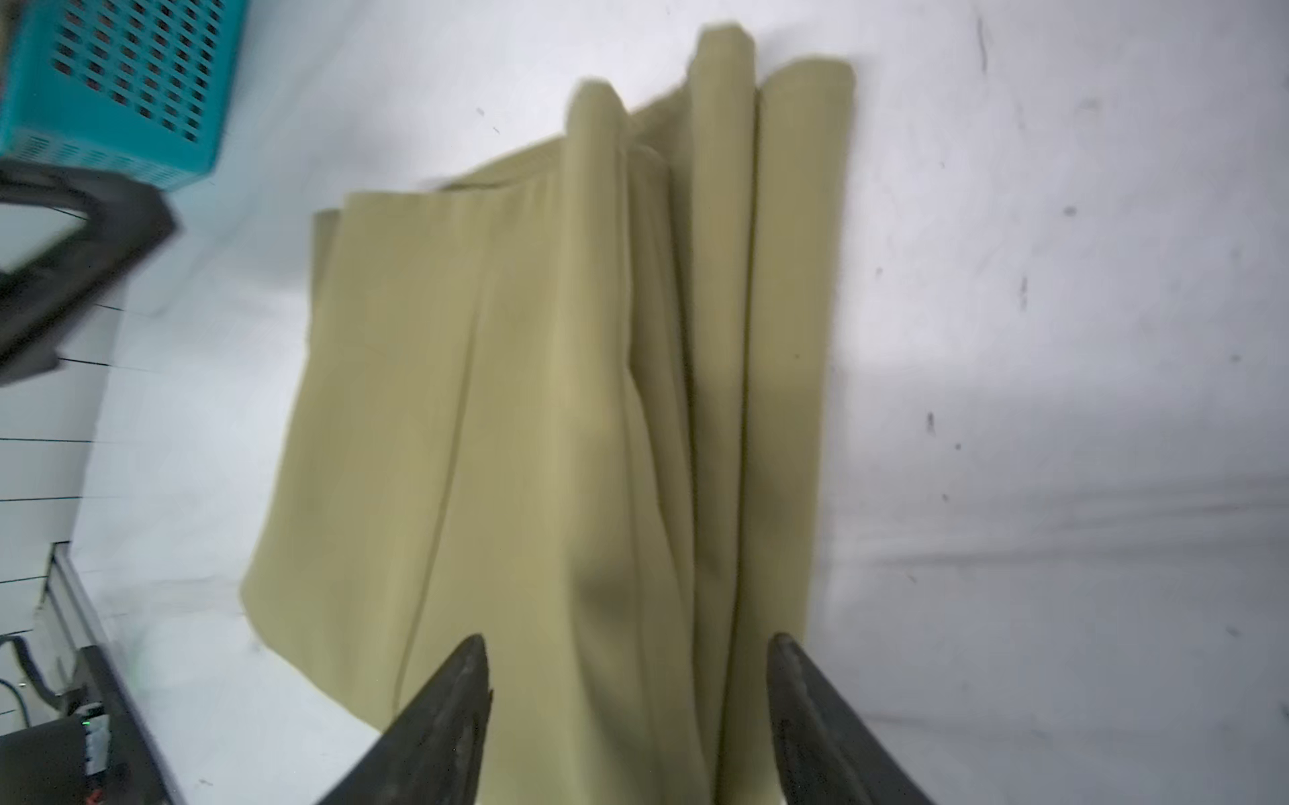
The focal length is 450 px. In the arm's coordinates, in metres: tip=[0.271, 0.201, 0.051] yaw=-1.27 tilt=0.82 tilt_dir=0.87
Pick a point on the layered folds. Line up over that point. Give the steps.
Layered folds: pixel (521, 384)
Going straight down, the gripper lands at: (635, 648)
Offset right in the image ≈ -0.046 m
Offset up in the image ≈ 0.064 m
Image right, in the arm's axes = (cos(yaw), sin(yaw)) = (cos(-1.27), sin(-1.27)) = (0.296, -0.955)
Image up, in the arm's axes = (-sin(yaw), cos(yaw)) = (0.955, 0.296)
Move = offset right × image right + offset up × image up = -0.046 × (0.296, -0.955) + 0.064 × (0.955, 0.296) = (0.048, 0.063) m
Target = tip + move = (0.271, 0.201) + (0.048, 0.063) = (0.319, 0.264) m
Distance to move = √(0.048² + 0.063²) = 0.079 m
Lined up before the move (within 0.02 m)? 0.079 ≥ 0.02, so no
